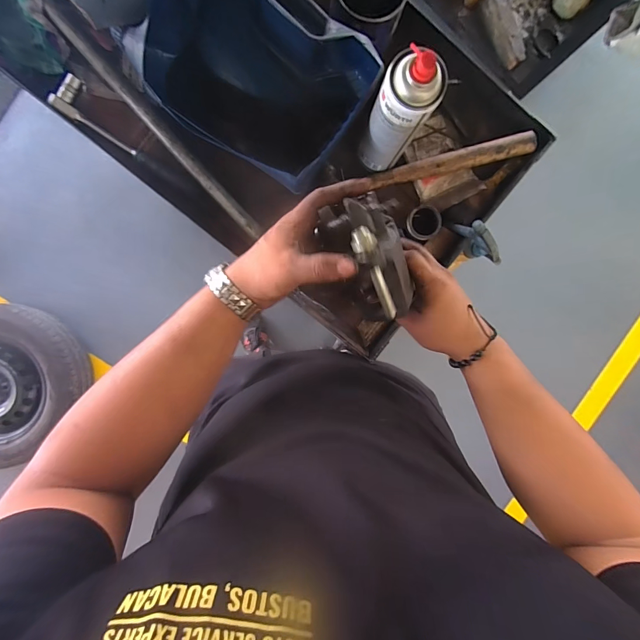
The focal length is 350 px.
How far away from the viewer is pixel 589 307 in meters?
1.568

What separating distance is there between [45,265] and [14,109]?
549 millimetres

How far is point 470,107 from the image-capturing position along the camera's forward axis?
1.820ft

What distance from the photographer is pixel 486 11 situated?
47.92 inches

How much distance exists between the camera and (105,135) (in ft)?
1.665

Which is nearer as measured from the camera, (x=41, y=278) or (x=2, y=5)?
(x=2, y=5)

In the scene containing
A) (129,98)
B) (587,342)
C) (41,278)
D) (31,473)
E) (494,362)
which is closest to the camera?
(31,473)

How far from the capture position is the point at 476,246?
547 mm

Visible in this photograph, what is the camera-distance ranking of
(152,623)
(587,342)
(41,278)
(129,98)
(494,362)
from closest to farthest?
1. (152,623)
2. (494,362)
3. (129,98)
4. (41,278)
5. (587,342)

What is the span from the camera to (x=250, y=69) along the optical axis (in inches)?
21.54

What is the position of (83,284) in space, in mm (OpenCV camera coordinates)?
(-1006, -153, 1468)

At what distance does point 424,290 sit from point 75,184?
150.0cm

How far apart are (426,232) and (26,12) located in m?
0.626

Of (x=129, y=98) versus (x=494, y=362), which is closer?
(x=494, y=362)

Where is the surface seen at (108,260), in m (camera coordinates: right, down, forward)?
(-0.908, -0.257, 1.482)

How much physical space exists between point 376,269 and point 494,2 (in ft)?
4.846

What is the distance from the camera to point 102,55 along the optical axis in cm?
48.3

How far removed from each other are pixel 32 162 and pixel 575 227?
2232 mm

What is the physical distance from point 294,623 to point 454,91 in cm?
67.8

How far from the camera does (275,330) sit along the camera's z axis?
1.313 meters

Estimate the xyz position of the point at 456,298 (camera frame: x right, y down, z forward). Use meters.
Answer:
(0.142, -0.023, 0.361)

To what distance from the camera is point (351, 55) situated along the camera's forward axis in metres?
0.494

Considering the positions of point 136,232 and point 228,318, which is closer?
point 228,318
